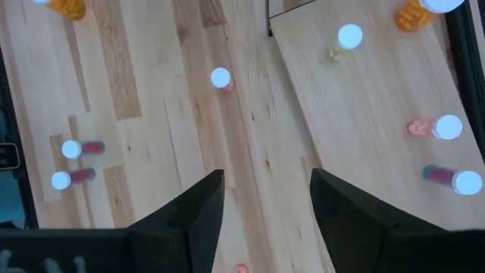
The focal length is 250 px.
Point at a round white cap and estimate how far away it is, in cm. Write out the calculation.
Pixel: (351, 34)
Endpoints: (350, 24), (350, 49)
Span in the image = 49 − 24 = 25 px
True span ≈ 2.8 cm
Depth = focal length × true span / span in the image = 250 × 2.8 / 25 = 28.0 cm
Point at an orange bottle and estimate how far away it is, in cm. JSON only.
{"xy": [418, 17], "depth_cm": 30.0}
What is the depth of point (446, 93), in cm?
32.0
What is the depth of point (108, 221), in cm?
42.1
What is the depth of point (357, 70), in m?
0.333
